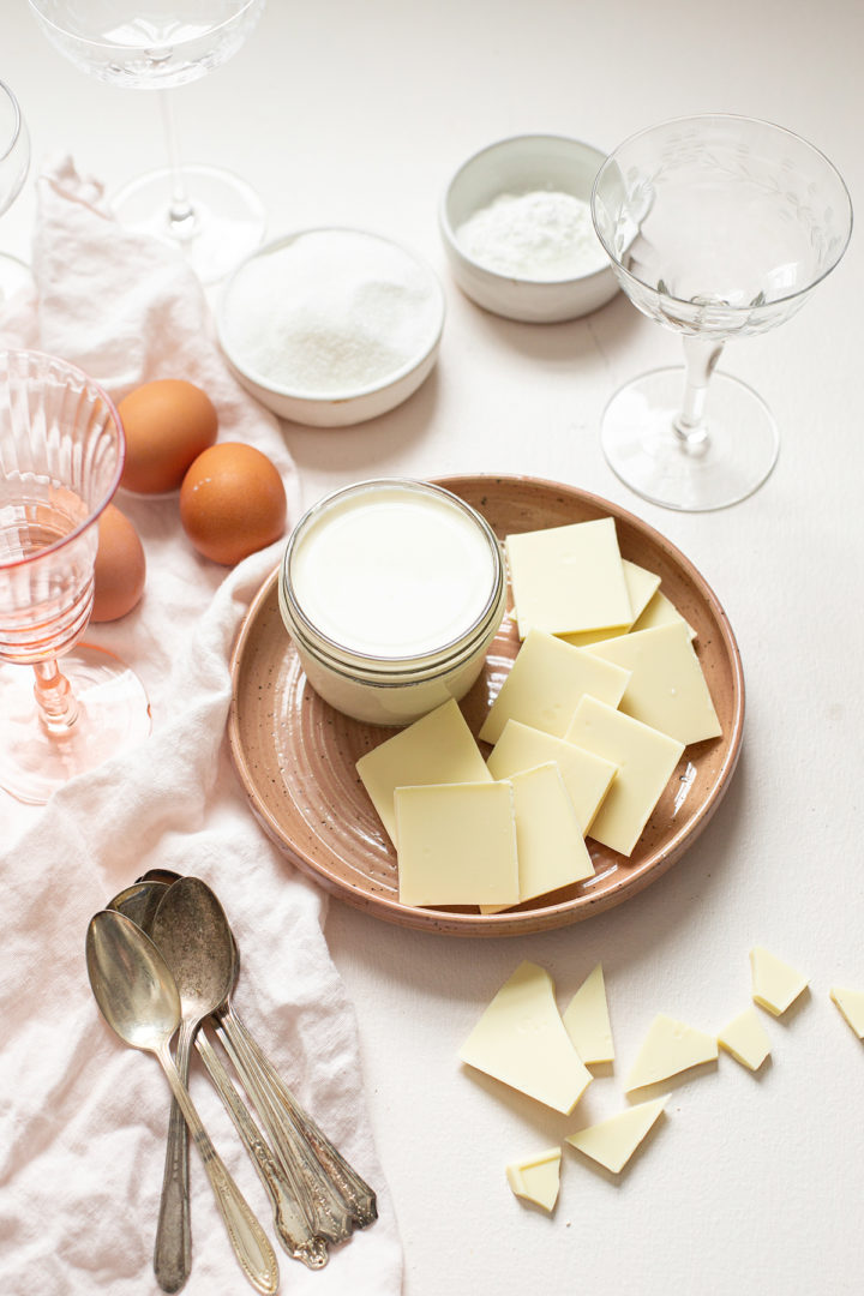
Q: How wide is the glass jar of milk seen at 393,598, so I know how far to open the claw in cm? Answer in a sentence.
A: The glass jar of milk seen at 393,598 is roughly 9.3 centimeters across.
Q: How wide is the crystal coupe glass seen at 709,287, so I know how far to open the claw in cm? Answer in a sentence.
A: The crystal coupe glass seen at 709,287 is roughly 8.6 centimeters across.
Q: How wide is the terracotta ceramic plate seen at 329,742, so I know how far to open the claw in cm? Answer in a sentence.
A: The terracotta ceramic plate seen at 329,742 is roughly 21.5 centimeters across.
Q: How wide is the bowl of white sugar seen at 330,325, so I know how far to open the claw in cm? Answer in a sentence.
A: The bowl of white sugar seen at 330,325 is roughly 10.6 centimeters across.
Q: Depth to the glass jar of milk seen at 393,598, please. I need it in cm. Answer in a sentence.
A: The depth of the glass jar of milk seen at 393,598 is 80.6 centimeters.
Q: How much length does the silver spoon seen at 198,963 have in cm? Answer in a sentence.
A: The actual length of the silver spoon seen at 198,963 is close to 16.9 centimeters.
